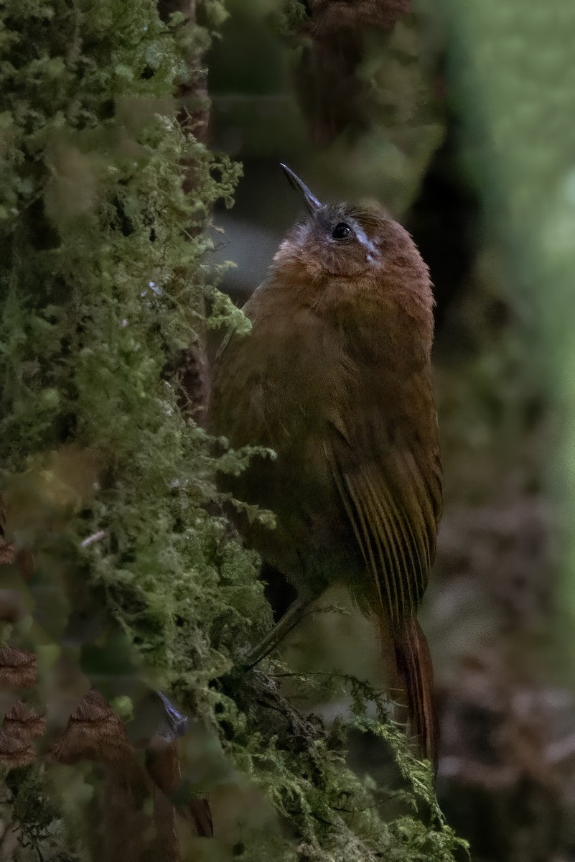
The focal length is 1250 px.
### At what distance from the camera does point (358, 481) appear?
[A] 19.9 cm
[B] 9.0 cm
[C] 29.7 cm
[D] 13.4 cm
C

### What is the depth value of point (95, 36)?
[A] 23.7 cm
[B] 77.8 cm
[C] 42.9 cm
A

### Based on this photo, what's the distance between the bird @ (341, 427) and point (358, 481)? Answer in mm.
13 mm

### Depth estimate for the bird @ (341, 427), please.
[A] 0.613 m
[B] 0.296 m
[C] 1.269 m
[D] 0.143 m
B

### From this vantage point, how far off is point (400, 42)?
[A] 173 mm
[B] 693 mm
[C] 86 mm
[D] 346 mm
D

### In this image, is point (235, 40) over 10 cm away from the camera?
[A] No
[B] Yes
B

